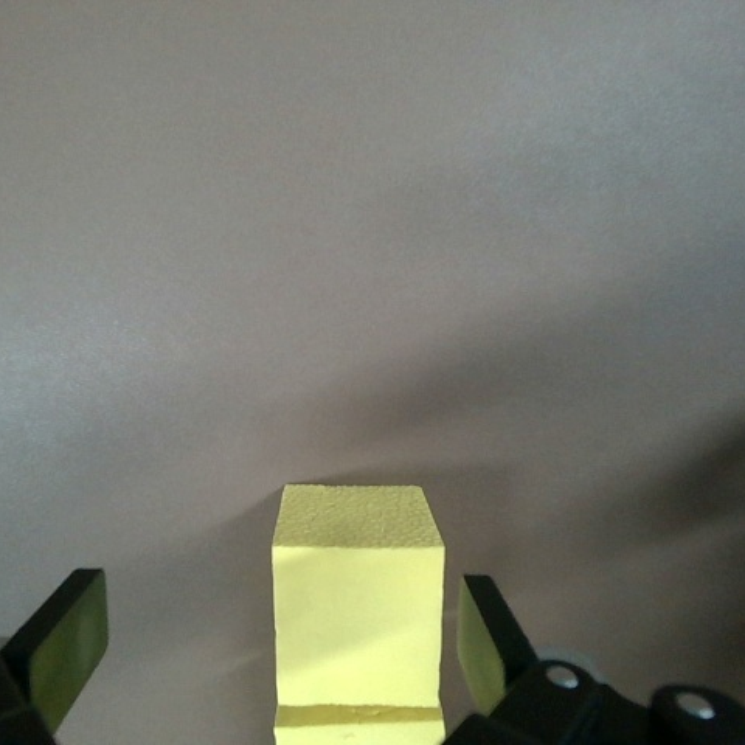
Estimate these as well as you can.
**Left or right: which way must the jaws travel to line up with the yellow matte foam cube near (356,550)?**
I'm going with right.

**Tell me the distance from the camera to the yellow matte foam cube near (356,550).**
I'd say 20.7 cm.

